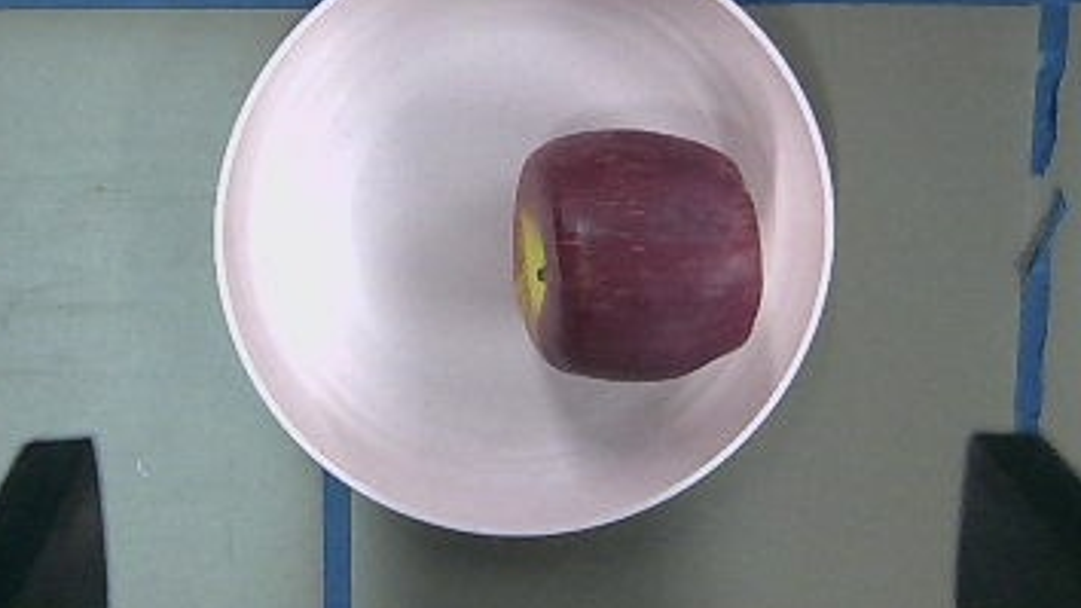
**If a gripper is opened to exactly fit the bowl @ column 389, row 126 and then used on the apple, would the opening be too wide or too narrow?**
too wide

**If a camera's view just spans the apple, would the bowl @ column 389, row 126 at that same distance fit inside it too?**
no

